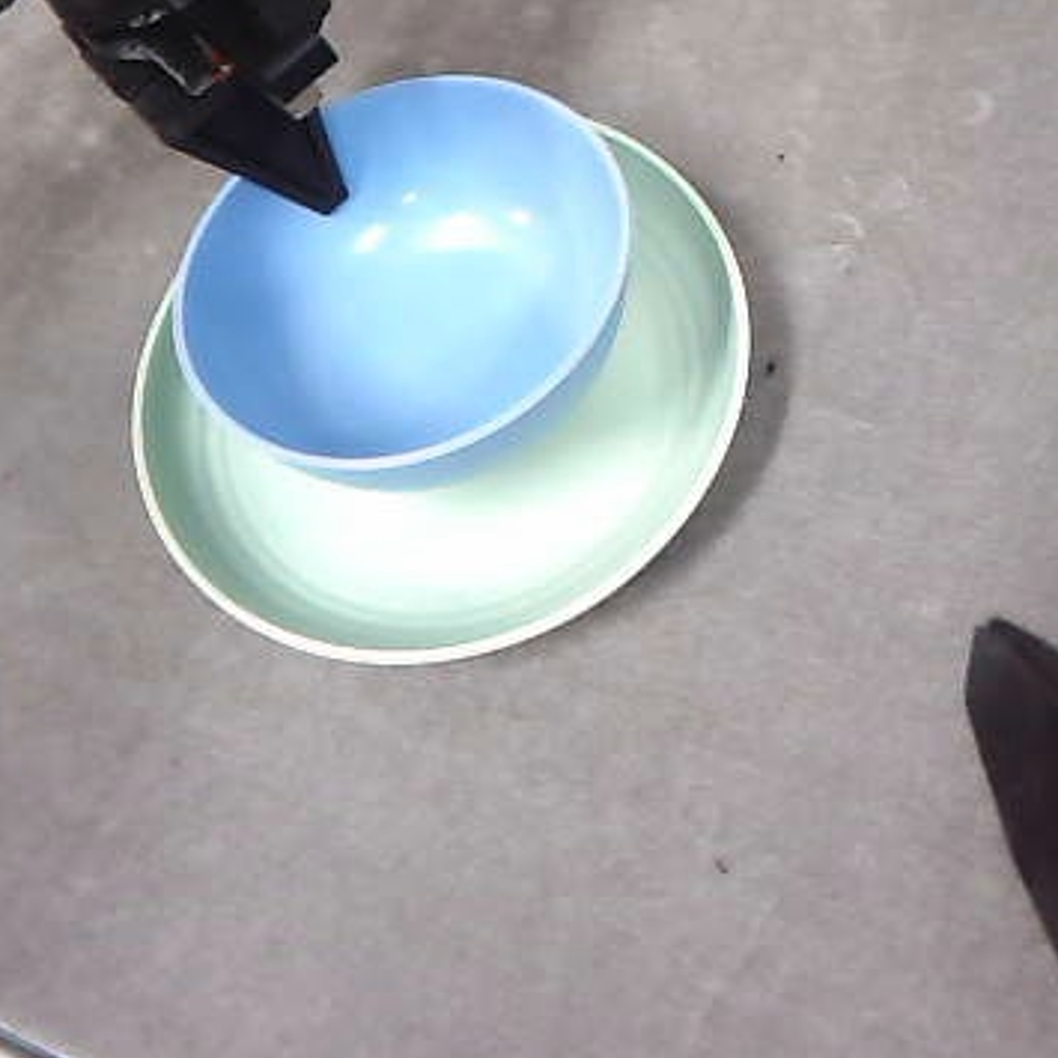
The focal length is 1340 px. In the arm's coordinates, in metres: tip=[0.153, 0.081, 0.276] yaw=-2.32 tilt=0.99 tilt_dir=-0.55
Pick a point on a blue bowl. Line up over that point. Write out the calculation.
Blue bowl: pixel (394, 335)
Spot straight below the gripper: (770, 1037)
Error right in the picture ≈ -0.093 m
Error up in the picture ≈ 0.198 m
Picture right, in the arm's axes = (cos(yaw), sin(yaw)) = (cos(-2.32), sin(-2.32)) = (-0.681, -0.732)
Picture up, in the arm's axes = (-sin(yaw), cos(yaw)) = (0.732, -0.681)
Move = error right * picture right + error up * picture up = -0.093 * (-0.681, -0.732) + 0.198 * (0.732, -0.681) = (0.208, -0.067) m
Goal = tip + move = (0.153, 0.081) + (0.208, -0.067) = (0.361, 0.014) m
Distance to move = sqrt(0.208^2 + (-0.067)^2) = 0.219 m
Lined up before the move (within 0.02 m)? 0.219 >= 0.02, so no
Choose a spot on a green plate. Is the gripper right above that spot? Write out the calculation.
Green plate: pixel (472, 564)
Spot straight below the gripper: (770, 1037)
Error right in the picture ≈ -0.074 m
Error up in the picture ≈ 0.129 m
Picture right, in the arm's axes = (cos(yaw), sin(yaw)) = (cos(-2.32), sin(-2.32)) = (-0.681, -0.732)
Picture up, in the arm's axes = (-sin(yaw), cos(yaw)) = (0.732, -0.681)
Move = error right * picture right + error up * picture up = -0.074 * (-0.681, -0.732) + 0.129 * (0.732, -0.681) = (0.145, -0.034) m
Goal = tip + move = (0.153, 0.081) + (0.145, -0.034) = (0.298, 0.047) m
Distance to move = sqrt(0.145^2 + (-0.034)^2) = 0.149 m
Lined up (within 0.02 m)? 0.149 >= 0.02, so no
